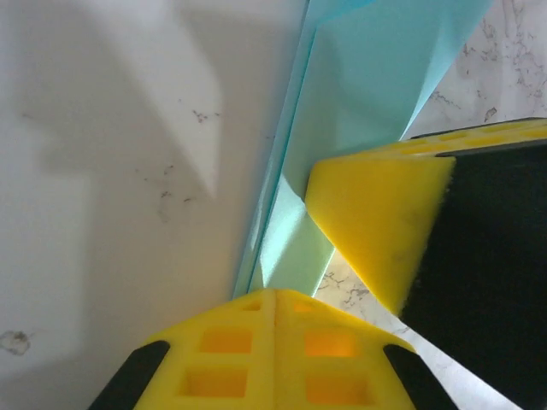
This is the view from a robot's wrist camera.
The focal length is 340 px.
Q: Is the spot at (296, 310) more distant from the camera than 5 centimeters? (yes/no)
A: yes
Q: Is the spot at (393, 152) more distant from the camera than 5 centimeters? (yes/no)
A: yes
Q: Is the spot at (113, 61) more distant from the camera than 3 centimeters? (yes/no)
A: yes
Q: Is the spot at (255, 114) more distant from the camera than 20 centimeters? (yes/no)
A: no
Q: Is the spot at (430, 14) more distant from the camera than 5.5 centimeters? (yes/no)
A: yes
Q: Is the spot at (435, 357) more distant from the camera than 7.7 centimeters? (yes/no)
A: yes
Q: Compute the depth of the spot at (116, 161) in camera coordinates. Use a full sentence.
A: The spot at (116, 161) lies at roughly 6.6 centimeters from the camera.
